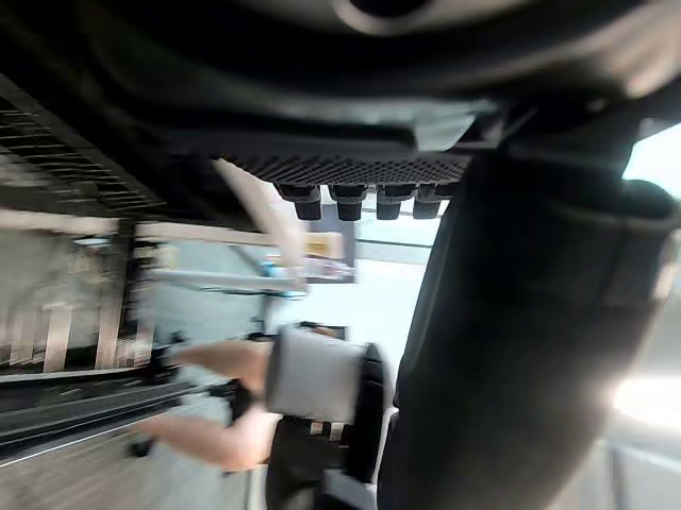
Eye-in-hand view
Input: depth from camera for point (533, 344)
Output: Approx. 5.0 cm.
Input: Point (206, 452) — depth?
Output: Approx. 96.6 cm.
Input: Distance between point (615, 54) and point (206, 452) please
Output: Approx. 119.3 cm.
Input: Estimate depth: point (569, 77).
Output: Approx. 3.8 cm.
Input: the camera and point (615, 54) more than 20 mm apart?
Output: Yes.
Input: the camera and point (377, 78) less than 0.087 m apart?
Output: Yes.
